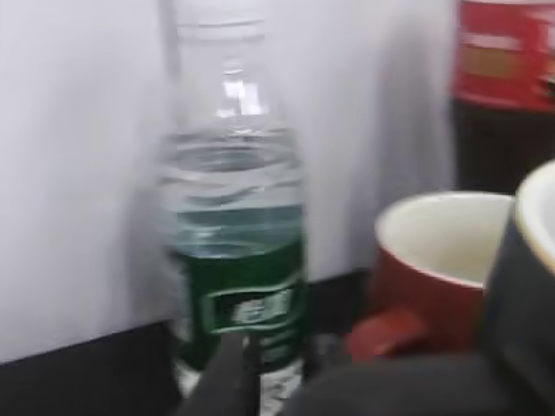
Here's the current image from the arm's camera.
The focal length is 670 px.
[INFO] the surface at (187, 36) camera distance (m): 0.231
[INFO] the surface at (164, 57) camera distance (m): 0.303
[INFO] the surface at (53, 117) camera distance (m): 0.291
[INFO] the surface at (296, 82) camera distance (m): 0.336
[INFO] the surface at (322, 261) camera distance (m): 0.375
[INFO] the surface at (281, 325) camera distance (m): 0.258
